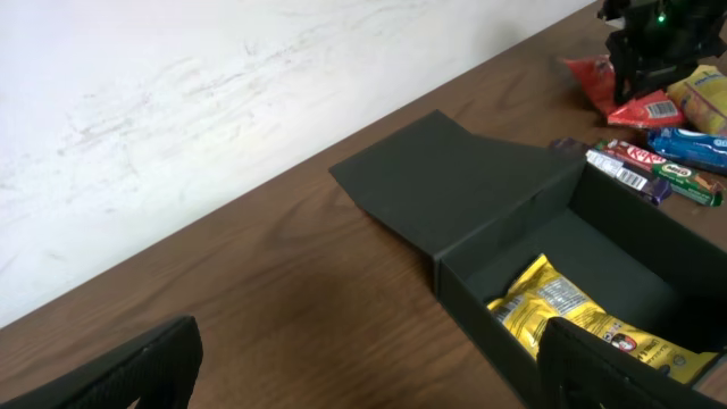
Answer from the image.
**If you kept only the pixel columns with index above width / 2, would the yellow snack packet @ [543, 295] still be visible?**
yes

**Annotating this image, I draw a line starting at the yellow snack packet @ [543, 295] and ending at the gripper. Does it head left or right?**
left

